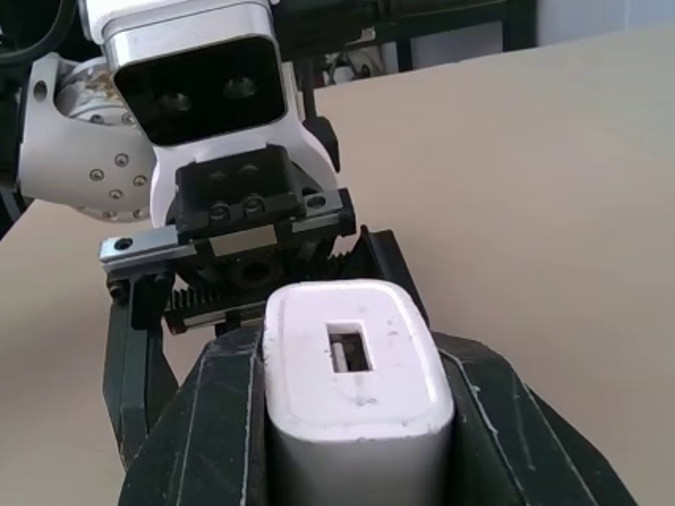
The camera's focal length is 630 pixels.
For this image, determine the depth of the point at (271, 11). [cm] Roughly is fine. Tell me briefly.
Measured from the camera, the point at (271, 11) is 15 cm away.

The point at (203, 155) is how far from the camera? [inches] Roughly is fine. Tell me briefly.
The distance between the lens and the point at (203, 155) is 7 in.

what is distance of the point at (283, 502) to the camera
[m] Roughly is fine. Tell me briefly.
The point at (283, 502) has a depth from the camera of 0.07 m.

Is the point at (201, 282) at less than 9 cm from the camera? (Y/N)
N.

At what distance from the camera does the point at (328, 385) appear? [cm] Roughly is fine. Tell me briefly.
The range from the camera to the point at (328, 385) is 8 cm.

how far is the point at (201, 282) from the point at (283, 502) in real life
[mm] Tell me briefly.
The point at (283, 502) and the point at (201, 282) sit about 117 mm from each other.

